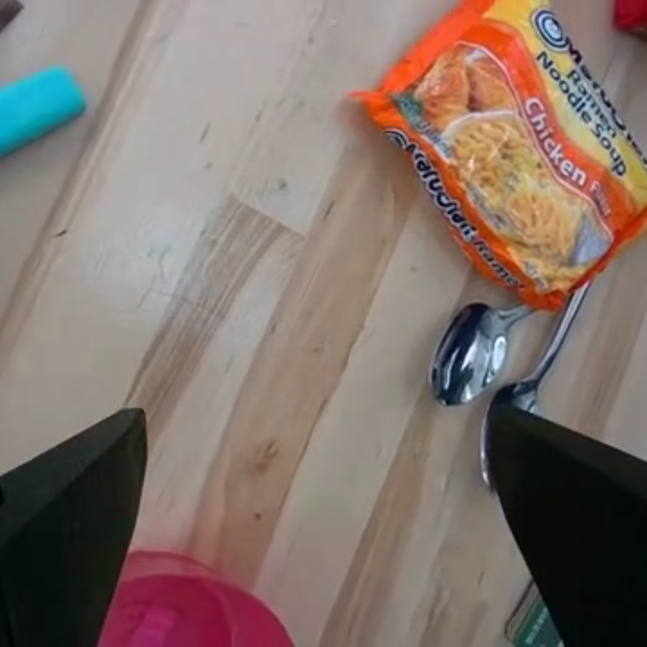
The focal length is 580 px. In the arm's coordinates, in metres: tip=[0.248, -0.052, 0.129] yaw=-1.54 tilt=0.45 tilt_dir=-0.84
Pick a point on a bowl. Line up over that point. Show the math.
Bowl: pixel (196, 604)
Where the gripper would land: (175, 354)
Error right in the picture ≈ 0.006 m
Error up in the picture ≈ -0.106 m
Picture right, in the arm's axes = (cos(yaw), sin(yaw)) = (cos(-1.54), sin(-1.54)) = (0.031, -1.000)
Picture up, in the arm's axes = (-sin(yaw), cos(yaw)) = (1.000, 0.031)
Move = error right × picture right + error up × picture up = 0.006 × (0.031, -1.000) + (-0.106) × (1.000, 0.031) = (-0.106, -0.009) m
Target = tip + move = (0.248, -0.052) + (-0.106, -0.009) = (0.142, -0.061) m
Distance to move = √((-0.106)² + (-0.009)²) = 0.106 m
Lined up already (within 0.02 m)? 0.106 ≥ 0.02, so no
